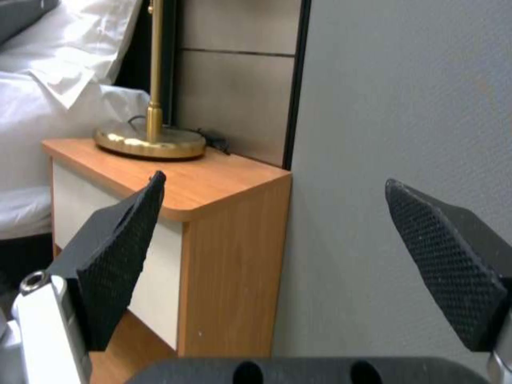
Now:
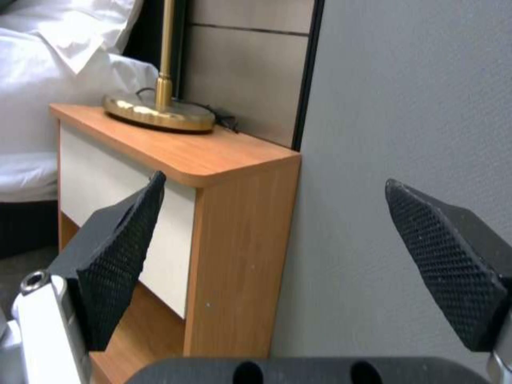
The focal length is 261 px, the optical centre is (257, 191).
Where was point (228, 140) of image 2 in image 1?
[218, 164]
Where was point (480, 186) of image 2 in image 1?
[467, 197]
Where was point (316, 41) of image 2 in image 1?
[302, 61]
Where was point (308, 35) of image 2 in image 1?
[294, 56]
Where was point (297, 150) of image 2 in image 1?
[288, 168]
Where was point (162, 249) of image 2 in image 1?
[153, 282]
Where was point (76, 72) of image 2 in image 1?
[67, 107]
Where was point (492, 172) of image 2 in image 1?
[478, 182]
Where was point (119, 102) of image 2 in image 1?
[110, 135]
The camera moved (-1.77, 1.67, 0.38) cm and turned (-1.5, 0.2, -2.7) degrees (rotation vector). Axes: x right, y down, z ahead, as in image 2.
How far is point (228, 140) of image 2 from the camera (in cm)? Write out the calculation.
In image 1: (218, 164)
Lens distortion: small, but non-square pixels can throw off triangulation
Estimated depth ~ 48.6 cm
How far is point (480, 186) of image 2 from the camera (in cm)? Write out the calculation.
In image 1: (467, 197)
Lens distortion: small
With the camera's turn undone = (467, 197) rotated by (1.5, -0.2, 2.7) degrees = (465, 200)
Shift in x = 465 - 480 = -15 px
Pixels from centre = 465 - 257 = 208 px
Depth = (focal length * move right - pixels from centre * move ahead) / shift = (261 * (-1.77) - 208 * 0.38) / (-15) = (-461.97 - 79.04) / (-15) = -541.01 / (-15) = 36.1 cm
